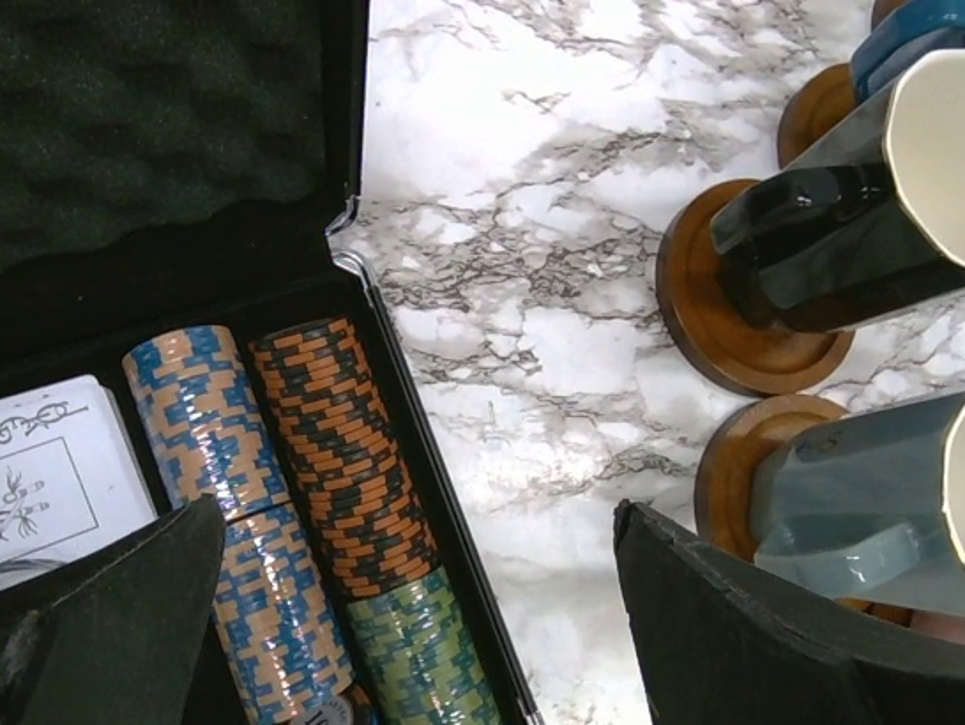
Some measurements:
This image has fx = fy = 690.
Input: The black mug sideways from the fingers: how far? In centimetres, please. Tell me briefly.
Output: 15.6 centimeters to the right to line up with the black mug.
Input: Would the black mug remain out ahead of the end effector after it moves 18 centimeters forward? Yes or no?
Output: No
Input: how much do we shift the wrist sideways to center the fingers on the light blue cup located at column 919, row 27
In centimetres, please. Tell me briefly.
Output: Best guess: 18.7 centimeters to the right.
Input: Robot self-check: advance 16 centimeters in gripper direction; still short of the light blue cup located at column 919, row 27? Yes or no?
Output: Yes
